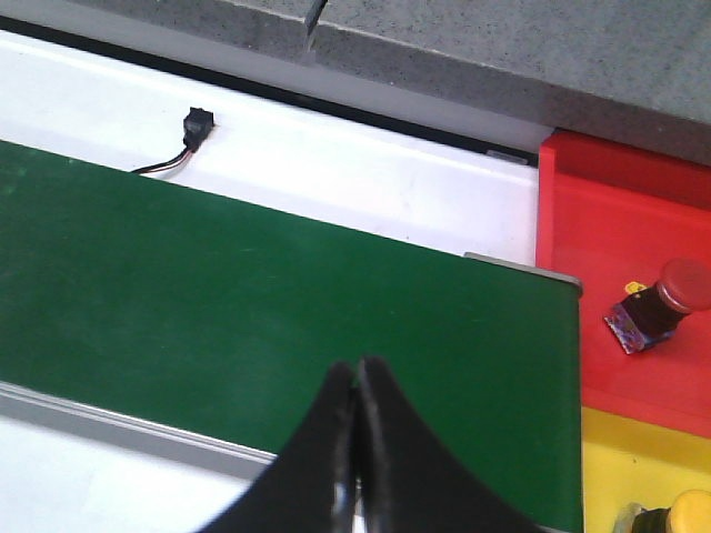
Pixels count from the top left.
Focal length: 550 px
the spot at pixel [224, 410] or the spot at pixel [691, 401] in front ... spot at pixel [224, 410]
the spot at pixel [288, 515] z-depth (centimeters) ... 6.2
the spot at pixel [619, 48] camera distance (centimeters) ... 46.5
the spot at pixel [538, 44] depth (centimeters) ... 45.3
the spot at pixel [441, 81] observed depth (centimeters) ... 44.6
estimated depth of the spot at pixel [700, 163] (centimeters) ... 45.5
